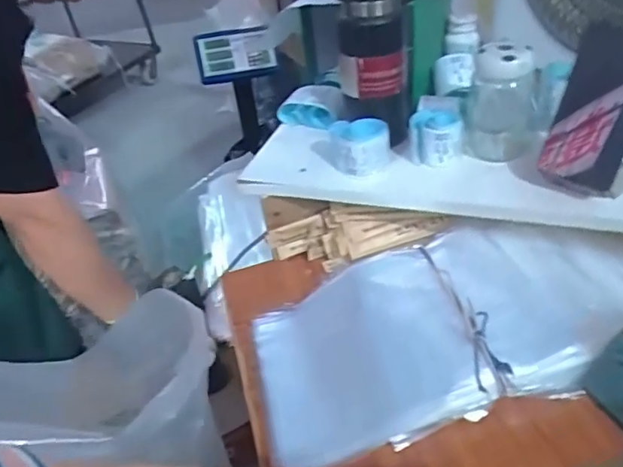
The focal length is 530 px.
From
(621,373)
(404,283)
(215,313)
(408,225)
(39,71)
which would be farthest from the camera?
(39,71)

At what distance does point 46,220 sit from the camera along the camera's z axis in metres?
0.699

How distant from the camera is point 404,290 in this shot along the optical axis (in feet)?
1.920

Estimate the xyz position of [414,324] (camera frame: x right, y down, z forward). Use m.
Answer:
(0.109, 0.095, 0.556)

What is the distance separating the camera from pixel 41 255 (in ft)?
2.424

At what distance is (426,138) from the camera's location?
605mm

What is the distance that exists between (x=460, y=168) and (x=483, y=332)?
0.683 feet

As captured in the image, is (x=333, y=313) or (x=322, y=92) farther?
(x=322, y=92)

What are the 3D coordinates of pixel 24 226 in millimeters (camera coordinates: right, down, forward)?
(-375, -10, 704)

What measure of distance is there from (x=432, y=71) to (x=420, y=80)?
3.8 centimetres

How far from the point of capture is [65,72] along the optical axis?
6.796ft

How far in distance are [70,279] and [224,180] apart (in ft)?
1.677

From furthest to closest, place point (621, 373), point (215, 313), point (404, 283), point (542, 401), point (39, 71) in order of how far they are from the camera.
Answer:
point (39, 71), point (215, 313), point (404, 283), point (542, 401), point (621, 373)

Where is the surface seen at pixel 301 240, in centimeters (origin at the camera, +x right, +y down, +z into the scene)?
(-1.3, 0.9, 70.0)

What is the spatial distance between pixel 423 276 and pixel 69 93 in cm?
203.0

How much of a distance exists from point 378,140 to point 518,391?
301 mm

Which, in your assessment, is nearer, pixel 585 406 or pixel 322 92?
pixel 585 406

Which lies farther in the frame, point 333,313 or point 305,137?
point 305,137

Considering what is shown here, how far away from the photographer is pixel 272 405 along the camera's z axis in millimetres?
566

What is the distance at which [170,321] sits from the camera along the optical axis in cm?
54.1

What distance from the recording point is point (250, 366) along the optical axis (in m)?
0.593

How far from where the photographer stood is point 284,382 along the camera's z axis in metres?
0.574

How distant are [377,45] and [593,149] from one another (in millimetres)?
267
